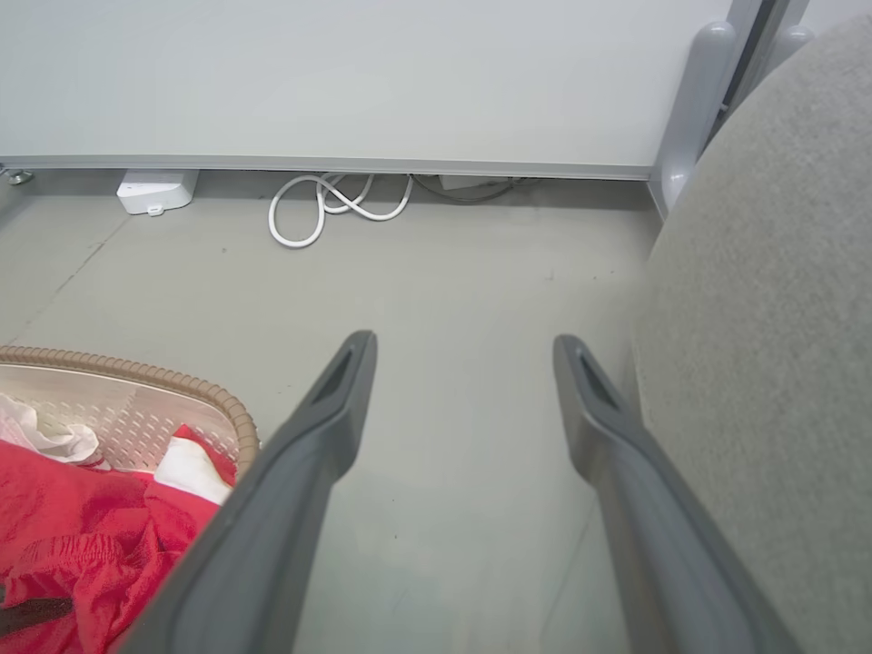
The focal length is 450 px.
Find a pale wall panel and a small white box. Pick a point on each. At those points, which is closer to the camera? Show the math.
Pale wall panel: at (344, 73), depth ≈ 49.7 cm
Small white box: at (155, 192), depth ≈ 62.9 cm
Comparison: 49.7 < 62.9
Closer: pale wall panel
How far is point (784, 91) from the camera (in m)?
0.198
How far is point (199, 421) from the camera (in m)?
0.292
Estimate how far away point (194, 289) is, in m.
0.542
